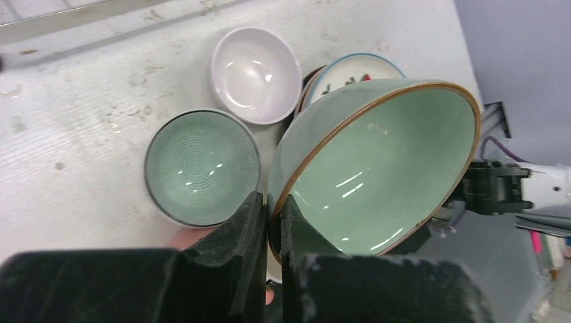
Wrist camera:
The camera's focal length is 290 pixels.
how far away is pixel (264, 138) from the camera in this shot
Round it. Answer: 39 cm
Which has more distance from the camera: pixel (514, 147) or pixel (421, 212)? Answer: pixel (514, 147)
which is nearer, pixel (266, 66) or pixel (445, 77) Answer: pixel (266, 66)
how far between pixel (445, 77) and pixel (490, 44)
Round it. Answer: 16 cm
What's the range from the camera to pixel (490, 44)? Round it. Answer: 63 cm
